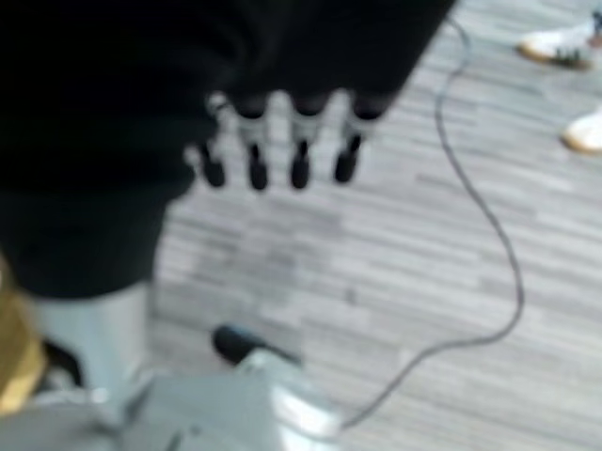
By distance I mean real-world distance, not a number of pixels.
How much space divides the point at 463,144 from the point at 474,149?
1.32 inches

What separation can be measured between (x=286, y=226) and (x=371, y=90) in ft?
1.992

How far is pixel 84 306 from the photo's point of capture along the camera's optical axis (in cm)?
15.6

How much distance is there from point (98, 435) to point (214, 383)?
8.9 cm

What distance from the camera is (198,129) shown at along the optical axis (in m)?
0.129

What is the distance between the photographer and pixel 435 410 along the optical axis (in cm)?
56.7

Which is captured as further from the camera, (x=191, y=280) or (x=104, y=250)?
(x=191, y=280)

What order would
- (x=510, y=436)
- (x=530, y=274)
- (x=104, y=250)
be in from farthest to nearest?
(x=530, y=274) → (x=510, y=436) → (x=104, y=250)

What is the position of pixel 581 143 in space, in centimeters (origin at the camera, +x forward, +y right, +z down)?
(82.8, 83.2, -27.3)

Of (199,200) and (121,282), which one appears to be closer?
(121,282)

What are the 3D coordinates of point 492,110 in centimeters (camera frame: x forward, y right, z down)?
(89.1, 61.6, -38.8)

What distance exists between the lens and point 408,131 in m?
0.847

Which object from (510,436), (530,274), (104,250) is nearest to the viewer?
(104,250)

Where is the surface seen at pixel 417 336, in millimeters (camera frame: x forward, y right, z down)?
(619, 271, 202)

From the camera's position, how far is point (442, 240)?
0.711 meters

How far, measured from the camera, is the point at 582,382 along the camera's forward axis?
0.602m

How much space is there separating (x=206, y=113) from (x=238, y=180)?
64.9 cm

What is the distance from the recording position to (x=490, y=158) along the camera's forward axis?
2.682 ft

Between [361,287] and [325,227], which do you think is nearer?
[361,287]

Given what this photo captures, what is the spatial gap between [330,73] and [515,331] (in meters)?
0.760

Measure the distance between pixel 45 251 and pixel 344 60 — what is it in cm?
14.7

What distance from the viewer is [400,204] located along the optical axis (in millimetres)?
747

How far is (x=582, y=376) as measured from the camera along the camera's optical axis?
60.7 cm
